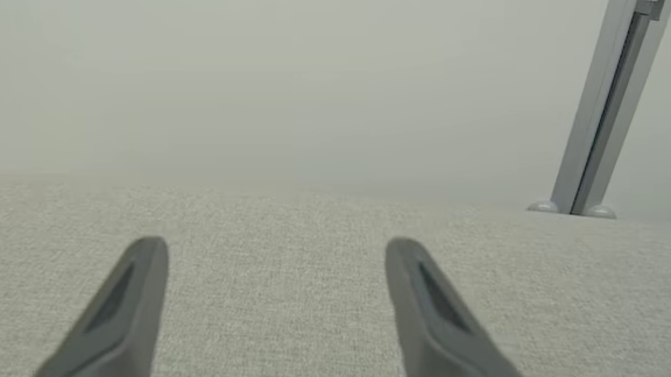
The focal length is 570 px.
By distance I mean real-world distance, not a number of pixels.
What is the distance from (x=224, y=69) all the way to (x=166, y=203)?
1.093 ft

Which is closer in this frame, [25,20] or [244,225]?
[244,225]

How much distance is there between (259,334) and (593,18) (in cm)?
55.6

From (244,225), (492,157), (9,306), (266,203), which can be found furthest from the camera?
(492,157)

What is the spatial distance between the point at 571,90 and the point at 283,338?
21.35 inches

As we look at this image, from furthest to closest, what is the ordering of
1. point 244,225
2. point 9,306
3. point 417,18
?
point 417,18 → point 244,225 → point 9,306

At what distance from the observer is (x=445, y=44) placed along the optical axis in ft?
2.212

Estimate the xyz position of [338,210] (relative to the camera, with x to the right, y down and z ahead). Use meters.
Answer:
(0.001, 0.016, 0.415)

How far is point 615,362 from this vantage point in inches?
10.92

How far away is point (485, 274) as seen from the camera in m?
0.344

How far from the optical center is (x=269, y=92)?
71.4cm

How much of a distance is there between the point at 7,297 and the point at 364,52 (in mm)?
496

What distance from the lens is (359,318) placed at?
296mm

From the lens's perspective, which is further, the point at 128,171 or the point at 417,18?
the point at 128,171

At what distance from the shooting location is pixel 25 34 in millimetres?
705

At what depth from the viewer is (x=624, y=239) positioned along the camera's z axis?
405 millimetres

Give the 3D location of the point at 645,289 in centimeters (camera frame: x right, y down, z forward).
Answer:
(18.1, 6.0, 34.3)

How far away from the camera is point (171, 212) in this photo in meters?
0.400

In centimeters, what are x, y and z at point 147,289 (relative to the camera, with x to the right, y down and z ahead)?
(-3.0, 1.6, 8.7)

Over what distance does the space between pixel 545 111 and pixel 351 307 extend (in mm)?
490

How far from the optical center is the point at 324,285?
320mm

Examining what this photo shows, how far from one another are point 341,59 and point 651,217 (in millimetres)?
443

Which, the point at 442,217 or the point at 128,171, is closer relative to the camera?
the point at 442,217
